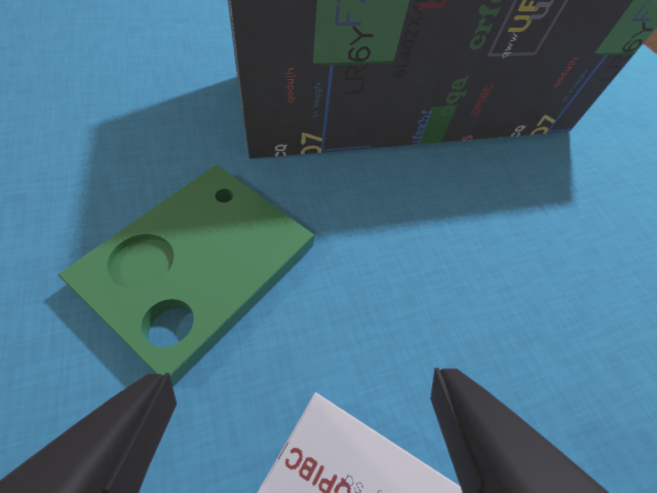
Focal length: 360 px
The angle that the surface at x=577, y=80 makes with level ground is 90°.
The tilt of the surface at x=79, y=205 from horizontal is 0°.
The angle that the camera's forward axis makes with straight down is 32°.
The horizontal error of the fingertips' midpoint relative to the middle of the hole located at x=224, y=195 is 0.113 metres.
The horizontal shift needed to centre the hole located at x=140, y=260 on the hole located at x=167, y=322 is 0.035 metres.
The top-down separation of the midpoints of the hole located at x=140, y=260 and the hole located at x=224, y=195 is 0.052 metres.
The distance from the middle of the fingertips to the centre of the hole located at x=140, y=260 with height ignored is 0.099 metres.
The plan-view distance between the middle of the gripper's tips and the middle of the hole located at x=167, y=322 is 0.066 metres.
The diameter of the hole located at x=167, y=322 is 0.021 metres.
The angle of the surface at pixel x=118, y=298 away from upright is 90°.
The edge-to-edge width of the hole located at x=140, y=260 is 0.029 metres.
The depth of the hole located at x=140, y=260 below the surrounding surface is 0.004 metres.
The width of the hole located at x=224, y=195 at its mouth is 0.010 metres.
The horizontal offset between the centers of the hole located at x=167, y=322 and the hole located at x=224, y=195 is 0.072 metres.
